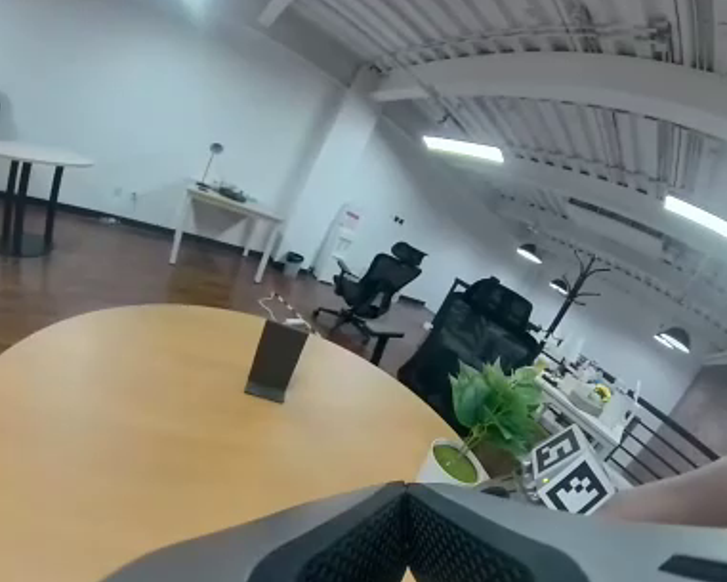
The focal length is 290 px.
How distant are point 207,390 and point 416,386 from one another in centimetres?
107.9

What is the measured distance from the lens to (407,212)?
16.759ft

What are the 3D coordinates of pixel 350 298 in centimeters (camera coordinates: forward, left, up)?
(273.6, 12.9, -7.0)

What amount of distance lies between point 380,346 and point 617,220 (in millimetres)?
3862

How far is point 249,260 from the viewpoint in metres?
3.756

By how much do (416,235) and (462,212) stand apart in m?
1.166

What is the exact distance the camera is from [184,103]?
2.791 meters

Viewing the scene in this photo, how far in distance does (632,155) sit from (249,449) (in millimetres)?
3694

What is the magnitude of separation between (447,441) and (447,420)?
0.824 m

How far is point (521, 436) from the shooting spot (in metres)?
0.357

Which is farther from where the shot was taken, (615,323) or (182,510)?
(615,323)

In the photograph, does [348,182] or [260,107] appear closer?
[260,107]

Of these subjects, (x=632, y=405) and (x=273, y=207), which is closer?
(x=632, y=405)

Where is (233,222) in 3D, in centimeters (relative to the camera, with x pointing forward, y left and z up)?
(369.3, 169.6, 91.6)

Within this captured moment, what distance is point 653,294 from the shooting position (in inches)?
139.81

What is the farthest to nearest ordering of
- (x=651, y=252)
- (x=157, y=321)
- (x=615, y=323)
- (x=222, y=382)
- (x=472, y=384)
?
(x=615, y=323)
(x=651, y=252)
(x=157, y=321)
(x=222, y=382)
(x=472, y=384)

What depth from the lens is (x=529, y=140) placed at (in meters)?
3.220

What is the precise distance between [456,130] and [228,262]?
3838 mm

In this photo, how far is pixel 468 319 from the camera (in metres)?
1.344

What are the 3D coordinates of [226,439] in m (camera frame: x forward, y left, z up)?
(0.414, 0.230, -0.234)

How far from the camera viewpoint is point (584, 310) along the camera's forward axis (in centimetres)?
438.5

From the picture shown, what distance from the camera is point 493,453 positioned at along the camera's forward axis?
1.971 m

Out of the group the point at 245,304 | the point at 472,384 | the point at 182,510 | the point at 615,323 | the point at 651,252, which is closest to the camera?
the point at 182,510
